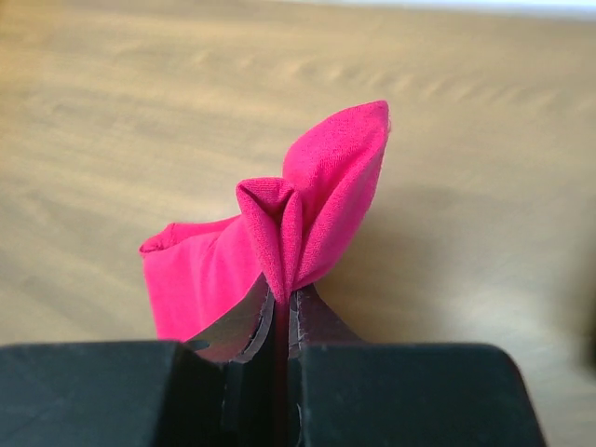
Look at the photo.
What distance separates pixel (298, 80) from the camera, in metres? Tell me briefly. Roughly 0.289 metres.
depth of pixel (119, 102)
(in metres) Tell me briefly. Approximately 0.344 metres.
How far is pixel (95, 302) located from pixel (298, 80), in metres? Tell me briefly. 0.248 metres or so.
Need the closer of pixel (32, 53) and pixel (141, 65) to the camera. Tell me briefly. Should be pixel (141, 65).
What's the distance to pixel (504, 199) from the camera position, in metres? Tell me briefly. 0.227 metres or so.
